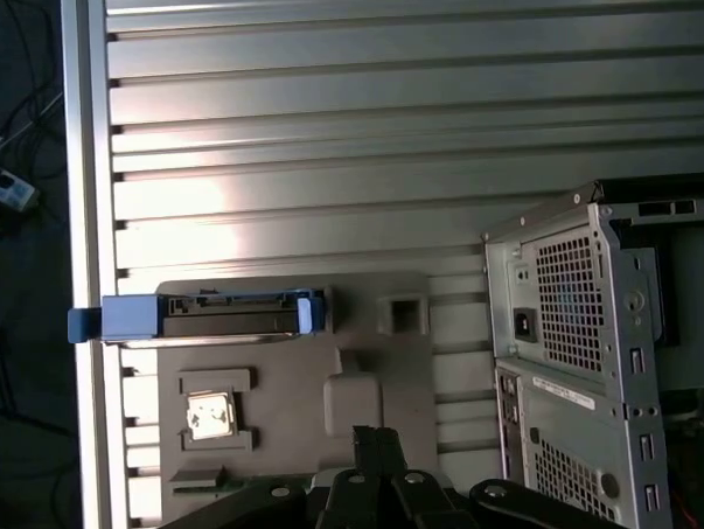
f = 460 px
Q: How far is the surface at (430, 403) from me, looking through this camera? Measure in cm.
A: 36.5 cm
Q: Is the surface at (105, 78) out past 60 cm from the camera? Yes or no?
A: No
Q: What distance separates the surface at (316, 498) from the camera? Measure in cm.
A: 10.9 cm
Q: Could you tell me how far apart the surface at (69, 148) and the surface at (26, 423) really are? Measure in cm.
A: 106.9 cm
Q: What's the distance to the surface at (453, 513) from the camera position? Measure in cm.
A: 9.0 cm
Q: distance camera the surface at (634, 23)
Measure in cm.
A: 40.0 cm
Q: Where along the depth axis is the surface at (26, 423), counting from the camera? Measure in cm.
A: 112.6 cm
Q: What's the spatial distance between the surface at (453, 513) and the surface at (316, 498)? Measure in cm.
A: 3.5 cm
